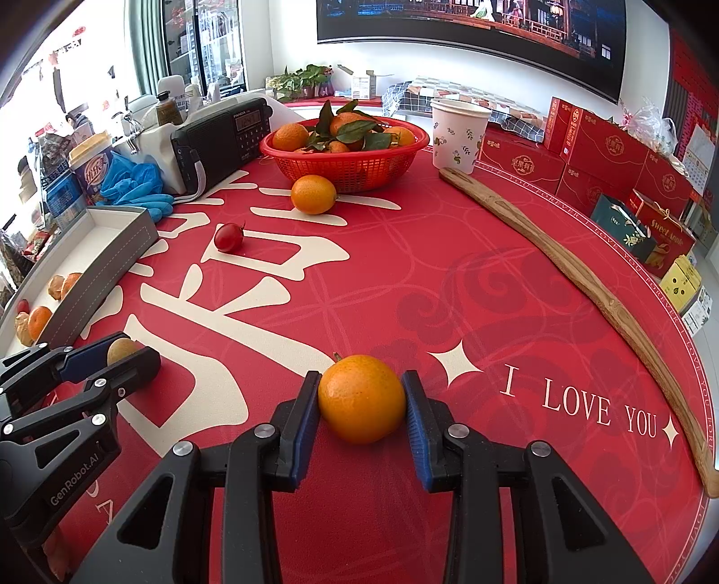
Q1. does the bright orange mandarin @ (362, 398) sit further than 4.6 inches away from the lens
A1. no

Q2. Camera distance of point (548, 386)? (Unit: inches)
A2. The depth is 4.8 inches.

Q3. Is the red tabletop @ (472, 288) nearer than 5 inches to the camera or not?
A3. no

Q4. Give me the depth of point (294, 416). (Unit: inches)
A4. Around 3.4 inches.

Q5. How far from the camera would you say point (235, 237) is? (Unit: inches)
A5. Looks like 7.3 inches.

